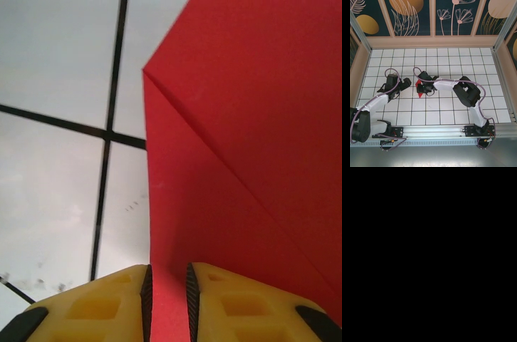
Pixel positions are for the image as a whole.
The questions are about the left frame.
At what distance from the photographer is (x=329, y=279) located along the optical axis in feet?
0.253

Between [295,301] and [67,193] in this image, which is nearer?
[295,301]

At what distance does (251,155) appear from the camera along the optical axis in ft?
0.271

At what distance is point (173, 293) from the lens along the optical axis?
0.101m

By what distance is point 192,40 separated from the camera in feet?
0.289

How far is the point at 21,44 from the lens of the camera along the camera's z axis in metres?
0.127

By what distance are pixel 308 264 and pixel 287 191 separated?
0.069 ft

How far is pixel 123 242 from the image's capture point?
113 mm

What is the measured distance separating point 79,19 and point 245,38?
67mm

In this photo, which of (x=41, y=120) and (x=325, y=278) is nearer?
(x=325, y=278)

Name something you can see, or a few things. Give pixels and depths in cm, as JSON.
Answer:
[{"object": "paper", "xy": [270, 142], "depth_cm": 8.0}]

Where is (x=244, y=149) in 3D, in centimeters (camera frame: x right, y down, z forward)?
(2.2, -0.6, 8.3)

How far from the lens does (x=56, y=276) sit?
137 mm

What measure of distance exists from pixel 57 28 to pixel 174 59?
0.190 ft

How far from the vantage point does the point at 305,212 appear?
7.8 centimetres

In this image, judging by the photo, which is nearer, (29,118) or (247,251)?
(247,251)

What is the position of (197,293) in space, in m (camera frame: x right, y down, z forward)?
(0.007, 0.030, 0.069)

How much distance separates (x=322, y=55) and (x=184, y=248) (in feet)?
0.229
